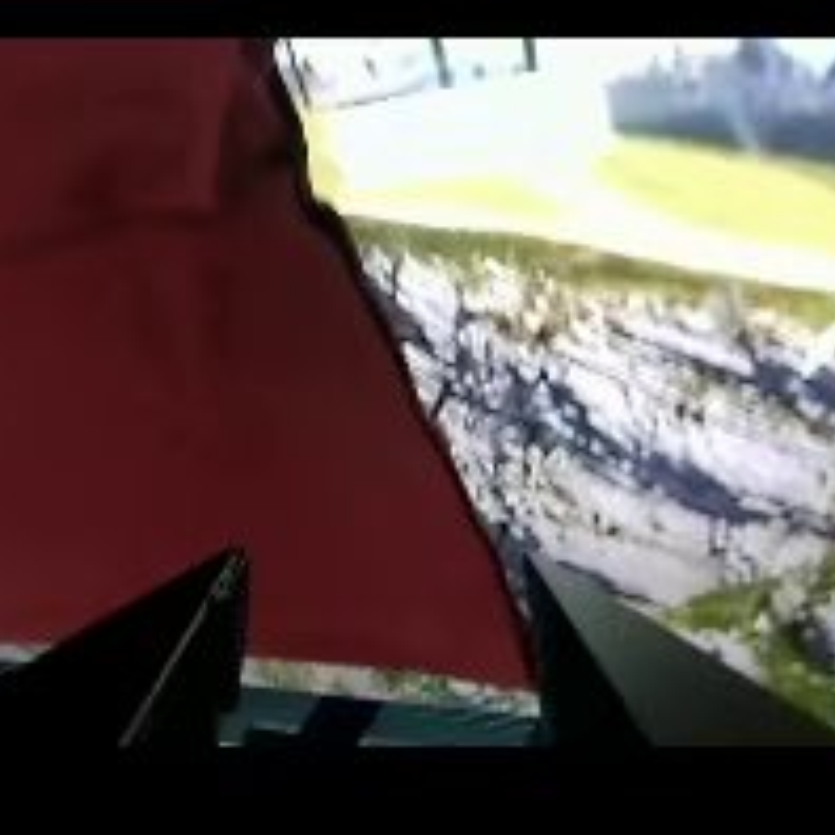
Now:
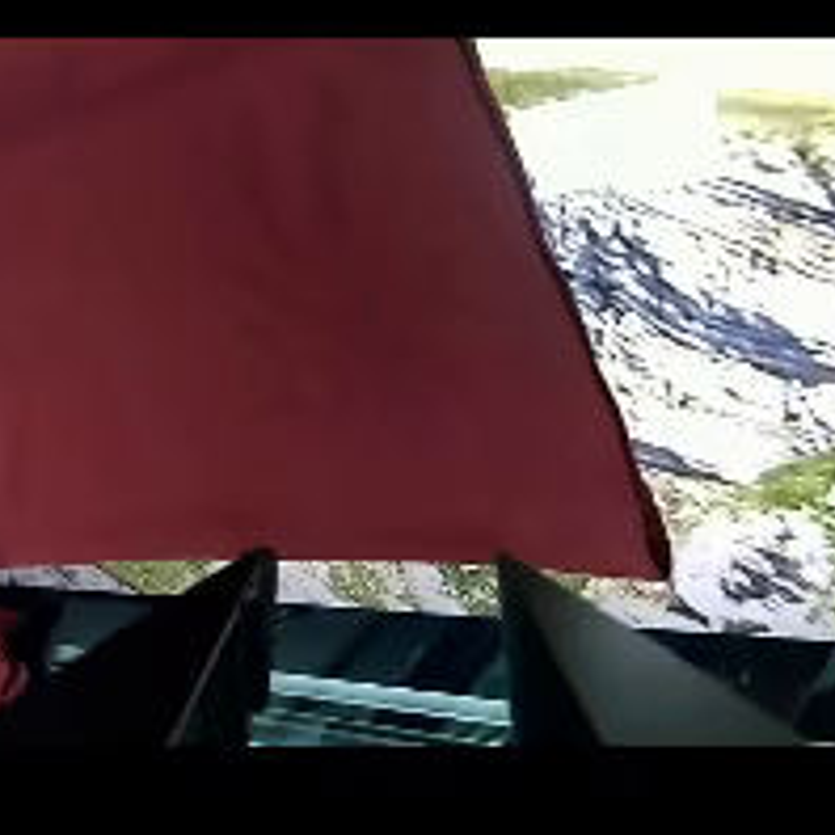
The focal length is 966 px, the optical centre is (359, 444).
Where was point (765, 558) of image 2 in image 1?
hidden
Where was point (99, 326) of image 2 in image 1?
[9, 430]
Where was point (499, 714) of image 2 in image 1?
hidden
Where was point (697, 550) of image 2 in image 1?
hidden
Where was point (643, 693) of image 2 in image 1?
on the gripper
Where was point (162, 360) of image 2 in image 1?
[79, 465]
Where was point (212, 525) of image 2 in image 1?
hidden
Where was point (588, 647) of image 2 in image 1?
on the gripper
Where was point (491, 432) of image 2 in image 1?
[424, 548]
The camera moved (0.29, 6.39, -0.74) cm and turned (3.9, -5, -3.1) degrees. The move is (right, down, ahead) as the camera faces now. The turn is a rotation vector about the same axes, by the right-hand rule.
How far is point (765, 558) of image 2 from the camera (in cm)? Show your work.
Match in image 1: hidden, so can't triangulate
Depth by eye ≈ 29.9 cm
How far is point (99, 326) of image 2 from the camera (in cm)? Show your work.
Match in image 1: (9, 430)
Lens distortion: small
Without the rotation = (9, 430) rotated by (-3.9, 5, 3.1) degrees = (101, 479)
Disparity in y = 479 - 326 = 153 px
Pixels from centre = 479 - 444 = 35 px
Depth = (focal length * move down - pixels from centre * move ahead) / disparity = (966 * 6.39 - 35 * (-0.74)) / 153 = (6172.74 - (-25.9)) / 153 = 6198.64 / 153 = 40.5 cm
